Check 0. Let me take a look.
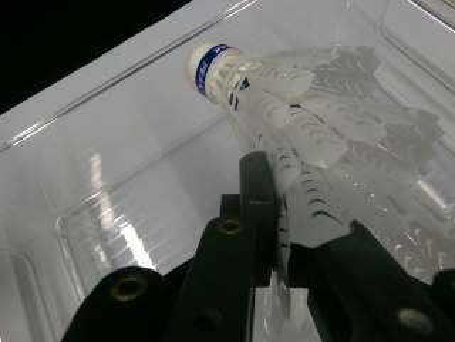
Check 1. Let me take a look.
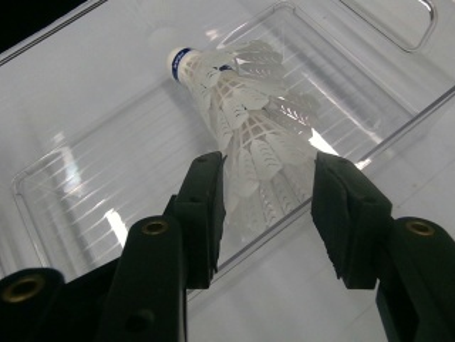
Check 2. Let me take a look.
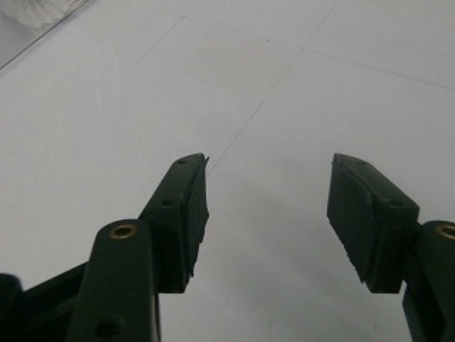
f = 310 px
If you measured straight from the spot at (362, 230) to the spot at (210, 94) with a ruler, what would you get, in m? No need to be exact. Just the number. 0.17
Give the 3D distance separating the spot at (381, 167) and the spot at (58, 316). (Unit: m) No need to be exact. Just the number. 0.16
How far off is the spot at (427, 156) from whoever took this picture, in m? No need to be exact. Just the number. 0.17
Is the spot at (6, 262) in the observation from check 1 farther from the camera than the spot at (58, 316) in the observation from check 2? Yes
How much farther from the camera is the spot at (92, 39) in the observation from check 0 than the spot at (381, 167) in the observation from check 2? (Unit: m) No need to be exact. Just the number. 0.13
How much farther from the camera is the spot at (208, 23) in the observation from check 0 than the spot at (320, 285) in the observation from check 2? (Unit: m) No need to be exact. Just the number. 0.13
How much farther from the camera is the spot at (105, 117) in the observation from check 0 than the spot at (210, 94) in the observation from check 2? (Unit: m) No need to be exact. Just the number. 0.03
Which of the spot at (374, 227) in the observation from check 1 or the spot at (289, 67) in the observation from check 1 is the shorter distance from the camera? spot at (374, 227) in the observation from check 1
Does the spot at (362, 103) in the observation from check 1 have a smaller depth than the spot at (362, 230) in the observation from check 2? No
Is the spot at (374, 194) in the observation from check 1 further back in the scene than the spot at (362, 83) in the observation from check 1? No
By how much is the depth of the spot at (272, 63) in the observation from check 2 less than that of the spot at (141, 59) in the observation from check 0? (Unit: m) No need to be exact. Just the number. 0.05
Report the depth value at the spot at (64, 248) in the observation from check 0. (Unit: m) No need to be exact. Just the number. 0.22
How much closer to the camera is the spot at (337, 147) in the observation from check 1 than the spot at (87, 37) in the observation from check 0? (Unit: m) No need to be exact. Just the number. 0.11
